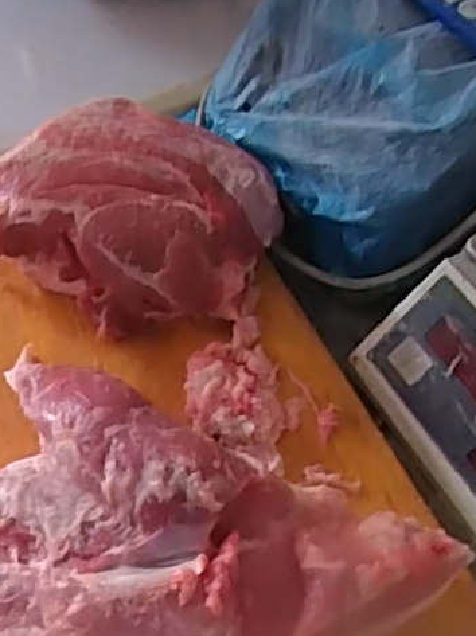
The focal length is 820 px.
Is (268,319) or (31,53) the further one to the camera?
(31,53)

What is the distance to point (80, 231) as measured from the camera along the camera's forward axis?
0.546 meters

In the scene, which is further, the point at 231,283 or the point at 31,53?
the point at 31,53

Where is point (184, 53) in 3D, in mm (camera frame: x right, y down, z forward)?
(-55, -274, 859)

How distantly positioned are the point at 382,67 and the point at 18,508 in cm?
37.8

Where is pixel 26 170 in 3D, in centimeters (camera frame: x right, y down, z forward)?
(-14.5, -10.1, 56.3)

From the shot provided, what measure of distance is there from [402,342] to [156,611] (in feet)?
0.868

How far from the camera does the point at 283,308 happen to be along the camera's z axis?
23.48 inches

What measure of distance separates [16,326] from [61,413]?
5.64 inches

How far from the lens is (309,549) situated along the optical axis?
0.425 m

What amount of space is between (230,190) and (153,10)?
0.344 m

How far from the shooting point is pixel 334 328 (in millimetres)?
605

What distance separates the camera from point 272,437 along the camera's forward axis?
1.726 feet

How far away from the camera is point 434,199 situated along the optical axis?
546mm

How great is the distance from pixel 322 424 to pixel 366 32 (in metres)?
0.278

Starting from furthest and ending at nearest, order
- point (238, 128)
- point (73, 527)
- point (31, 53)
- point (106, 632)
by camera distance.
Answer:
1. point (31, 53)
2. point (238, 128)
3. point (73, 527)
4. point (106, 632)

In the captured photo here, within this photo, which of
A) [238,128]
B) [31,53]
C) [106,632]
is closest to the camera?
[106,632]

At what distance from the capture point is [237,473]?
441 millimetres

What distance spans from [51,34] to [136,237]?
424 millimetres

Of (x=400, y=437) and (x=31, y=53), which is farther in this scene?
(x=31, y=53)

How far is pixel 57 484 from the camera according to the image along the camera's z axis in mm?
456

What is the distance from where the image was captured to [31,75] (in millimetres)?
896

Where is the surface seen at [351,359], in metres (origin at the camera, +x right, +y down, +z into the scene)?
(0.081, 0.030, 0.580)
